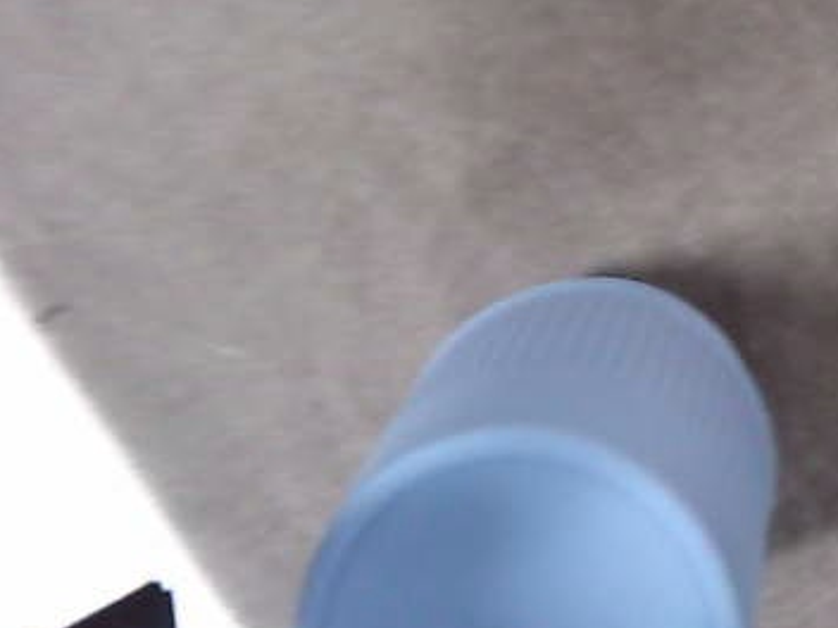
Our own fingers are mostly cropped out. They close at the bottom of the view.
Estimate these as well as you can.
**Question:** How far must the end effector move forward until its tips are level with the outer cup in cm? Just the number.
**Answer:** 1.1

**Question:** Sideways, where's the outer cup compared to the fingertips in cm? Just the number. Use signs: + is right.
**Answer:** -0.6

